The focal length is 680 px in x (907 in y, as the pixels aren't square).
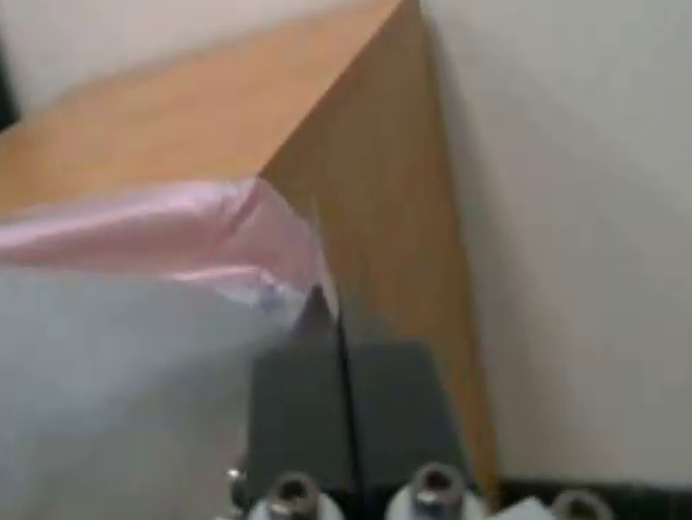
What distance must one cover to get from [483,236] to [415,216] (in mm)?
128

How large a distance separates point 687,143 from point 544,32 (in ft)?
0.408

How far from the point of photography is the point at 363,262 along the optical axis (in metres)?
0.423

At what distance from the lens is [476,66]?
573mm

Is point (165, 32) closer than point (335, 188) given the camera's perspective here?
No

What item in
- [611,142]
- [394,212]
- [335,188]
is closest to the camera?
[335,188]

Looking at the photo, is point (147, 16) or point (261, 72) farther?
point (147, 16)

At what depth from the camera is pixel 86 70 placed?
706 millimetres

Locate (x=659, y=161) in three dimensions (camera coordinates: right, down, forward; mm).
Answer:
(243, -58, 554)

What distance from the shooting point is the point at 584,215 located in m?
0.589

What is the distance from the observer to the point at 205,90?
0.490m

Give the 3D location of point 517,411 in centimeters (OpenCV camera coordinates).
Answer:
(16.6, 11.0, 68.3)

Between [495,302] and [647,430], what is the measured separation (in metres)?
0.161

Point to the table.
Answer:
(173, 119)

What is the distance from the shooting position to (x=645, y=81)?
0.536 m

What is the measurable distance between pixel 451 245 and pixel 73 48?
1.391 feet

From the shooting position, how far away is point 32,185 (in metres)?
0.434

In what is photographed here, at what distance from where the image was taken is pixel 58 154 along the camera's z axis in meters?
0.486
